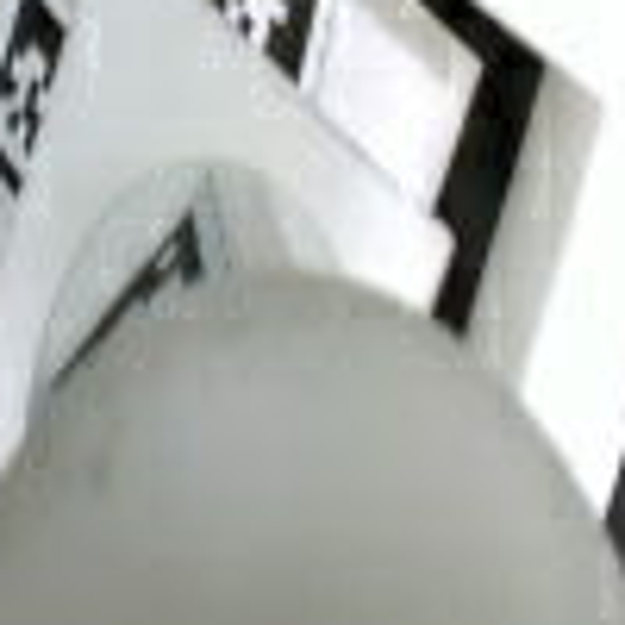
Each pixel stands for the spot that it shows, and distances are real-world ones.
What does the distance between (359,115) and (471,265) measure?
0.122ft

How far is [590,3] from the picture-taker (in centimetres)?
17.2

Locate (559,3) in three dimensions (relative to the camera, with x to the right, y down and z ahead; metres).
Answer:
(0.042, -0.030, 0.171)

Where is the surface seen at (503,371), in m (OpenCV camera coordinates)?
(0.035, 0.006, 0.187)

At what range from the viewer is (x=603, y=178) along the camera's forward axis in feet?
0.580

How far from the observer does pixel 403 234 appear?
141mm

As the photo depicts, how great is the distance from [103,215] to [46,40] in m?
0.047

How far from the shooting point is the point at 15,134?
0.174 metres

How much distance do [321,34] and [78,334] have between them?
0.063 m

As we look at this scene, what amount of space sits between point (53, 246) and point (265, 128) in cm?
3.1

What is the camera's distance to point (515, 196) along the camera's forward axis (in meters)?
0.193

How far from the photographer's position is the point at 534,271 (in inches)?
7.19

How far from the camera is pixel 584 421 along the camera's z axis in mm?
182

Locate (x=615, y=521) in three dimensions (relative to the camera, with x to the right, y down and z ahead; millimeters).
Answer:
(63, 24, 219)

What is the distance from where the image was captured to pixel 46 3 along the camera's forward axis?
0.570 ft

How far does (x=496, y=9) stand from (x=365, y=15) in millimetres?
24

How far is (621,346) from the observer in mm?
182
